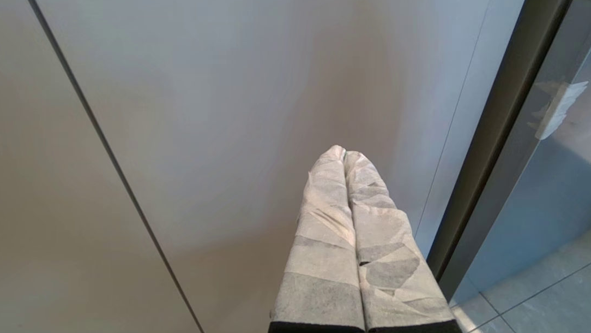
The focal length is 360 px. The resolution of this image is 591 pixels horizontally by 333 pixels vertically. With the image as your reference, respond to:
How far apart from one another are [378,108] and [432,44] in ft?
0.327

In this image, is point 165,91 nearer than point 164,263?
Yes

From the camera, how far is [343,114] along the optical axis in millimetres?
443

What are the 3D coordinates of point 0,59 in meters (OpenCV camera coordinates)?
(-0.210, -0.076, 0.267)

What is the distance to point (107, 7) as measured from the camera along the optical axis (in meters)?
0.274

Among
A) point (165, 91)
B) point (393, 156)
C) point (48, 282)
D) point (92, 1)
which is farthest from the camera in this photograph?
point (393, 156)

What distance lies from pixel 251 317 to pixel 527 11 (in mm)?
667

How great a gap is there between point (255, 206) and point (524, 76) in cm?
44.4

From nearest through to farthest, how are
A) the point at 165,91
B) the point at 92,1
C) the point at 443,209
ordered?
the point at 92,1, the point at 165,91, the point at 443,209

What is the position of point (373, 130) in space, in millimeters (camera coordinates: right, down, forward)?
(106, -49, 484)

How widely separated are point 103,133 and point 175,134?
6.3cm

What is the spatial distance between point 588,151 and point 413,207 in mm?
339

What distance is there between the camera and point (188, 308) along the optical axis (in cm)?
55.8

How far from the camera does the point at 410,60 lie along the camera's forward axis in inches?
17.20

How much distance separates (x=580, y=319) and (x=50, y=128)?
1.227 m

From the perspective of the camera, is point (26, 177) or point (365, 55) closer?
point (26, 177)

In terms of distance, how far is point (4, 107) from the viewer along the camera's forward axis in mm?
286

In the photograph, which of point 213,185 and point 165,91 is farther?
point 213,185

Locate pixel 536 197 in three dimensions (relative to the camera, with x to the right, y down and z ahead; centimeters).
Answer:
(47.1, 6.1, 67.0)

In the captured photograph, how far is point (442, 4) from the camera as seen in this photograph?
1.329ft

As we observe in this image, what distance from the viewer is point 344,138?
470mm

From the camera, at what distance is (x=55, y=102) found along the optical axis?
0.298 metres

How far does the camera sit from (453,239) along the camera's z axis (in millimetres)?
801
